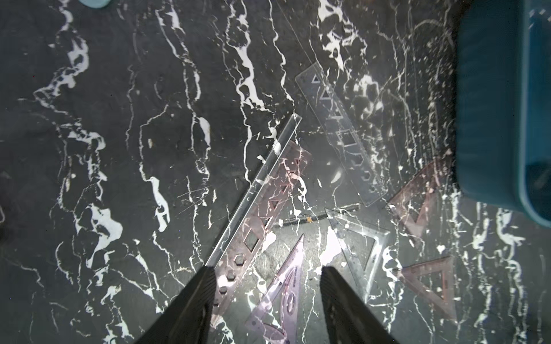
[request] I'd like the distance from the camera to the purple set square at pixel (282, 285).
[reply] 0.215 meters.
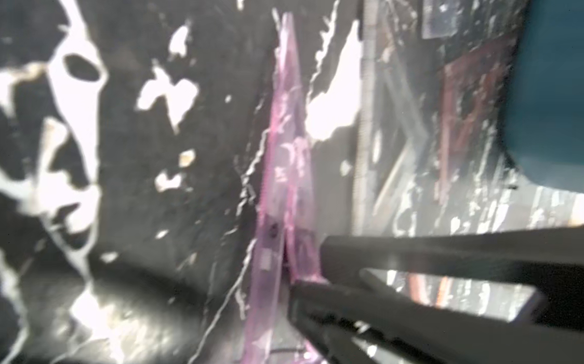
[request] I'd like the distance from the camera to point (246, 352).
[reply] 0.108 meters.
